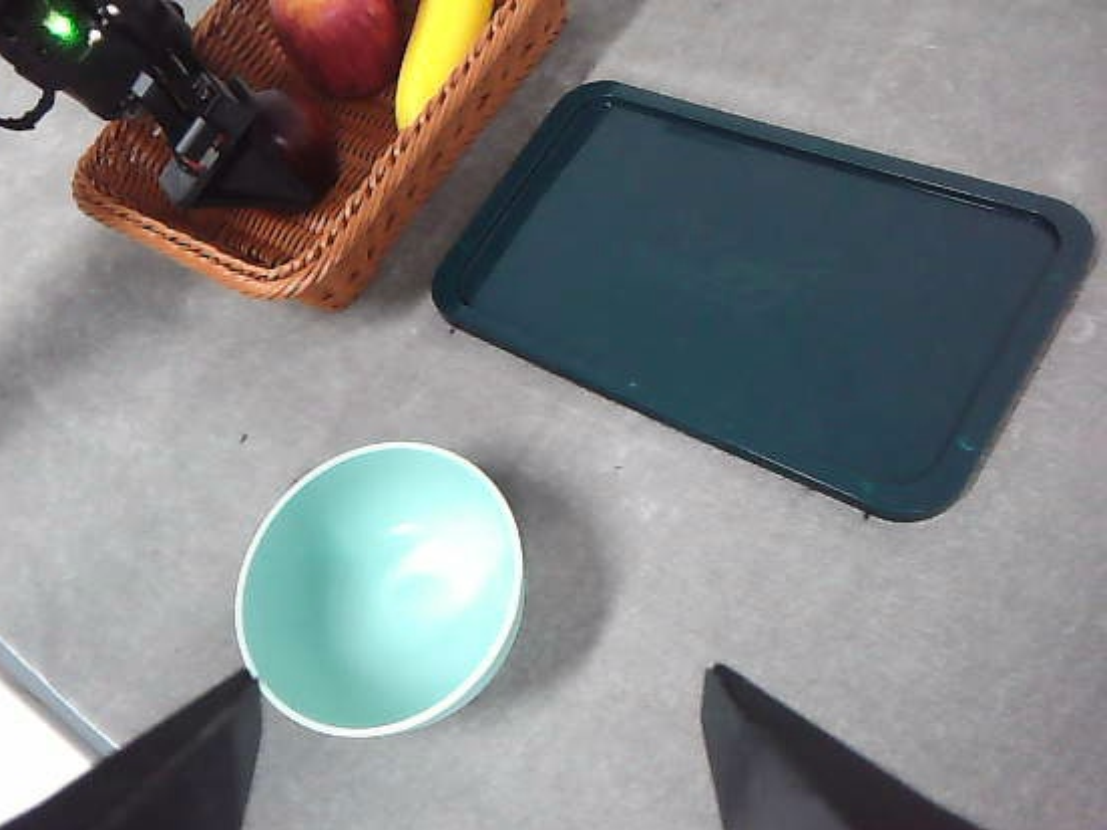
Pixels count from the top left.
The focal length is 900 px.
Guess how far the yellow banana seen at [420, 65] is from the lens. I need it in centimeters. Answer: 47.3 centimeters
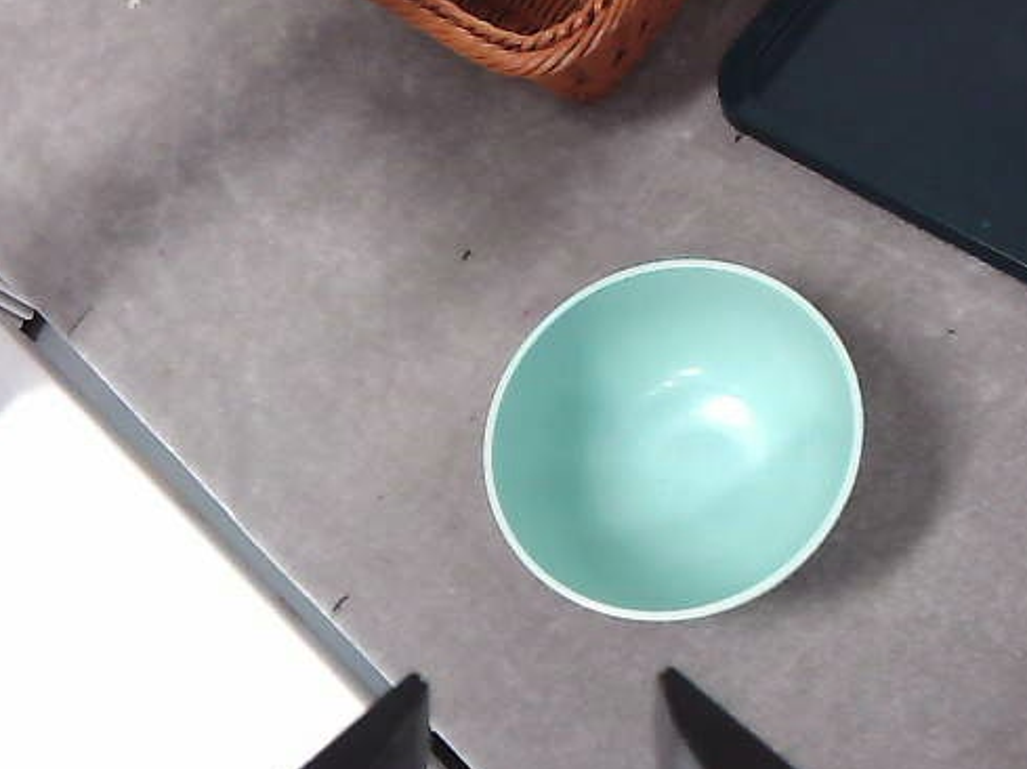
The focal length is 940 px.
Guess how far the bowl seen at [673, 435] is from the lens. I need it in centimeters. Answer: 35.1 centimeters
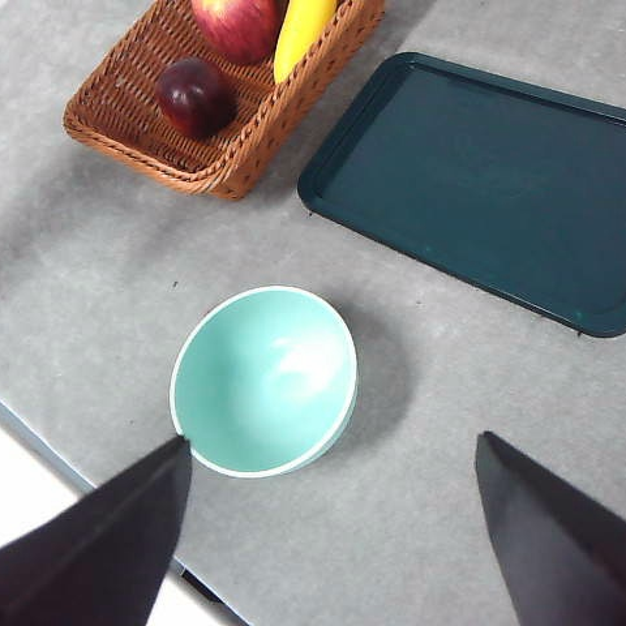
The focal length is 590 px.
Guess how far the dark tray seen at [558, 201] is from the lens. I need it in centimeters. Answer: 40.2 centimeters
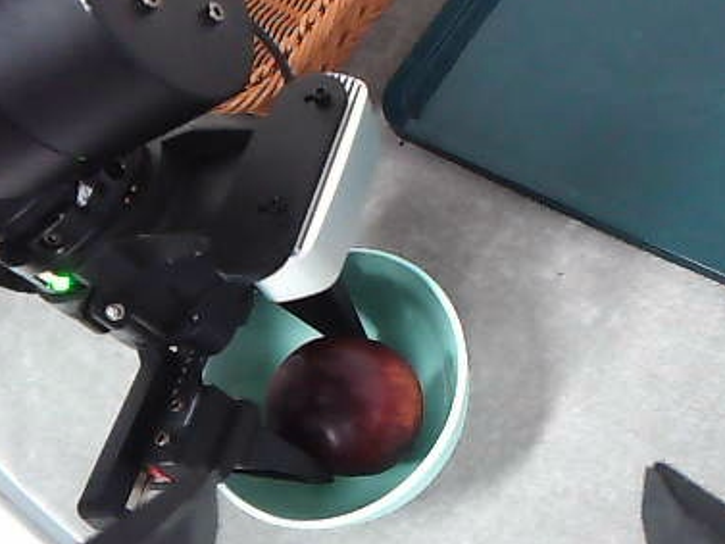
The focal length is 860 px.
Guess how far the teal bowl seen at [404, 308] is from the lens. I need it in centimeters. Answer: 37.5 centimeters
